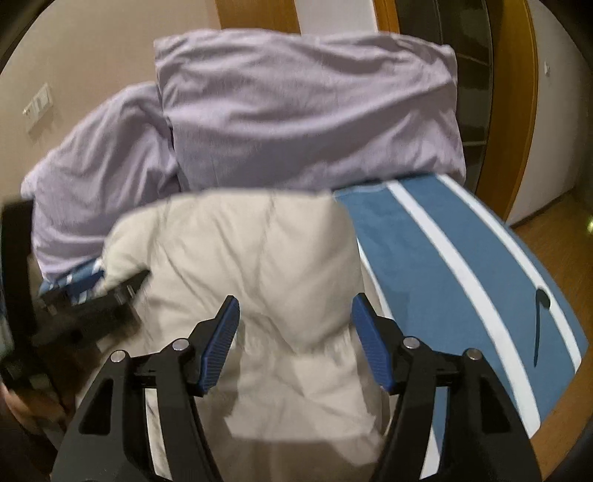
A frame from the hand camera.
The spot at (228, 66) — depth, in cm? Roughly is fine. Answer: 27
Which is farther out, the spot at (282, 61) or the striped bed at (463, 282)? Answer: spot at (282, 61)
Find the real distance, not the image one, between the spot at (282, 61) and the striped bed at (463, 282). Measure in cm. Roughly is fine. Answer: 41
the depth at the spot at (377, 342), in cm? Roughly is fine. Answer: 8
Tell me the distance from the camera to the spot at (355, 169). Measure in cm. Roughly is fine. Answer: 37
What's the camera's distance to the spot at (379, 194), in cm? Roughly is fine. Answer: 37
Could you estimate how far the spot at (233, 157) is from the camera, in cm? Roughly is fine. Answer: 34
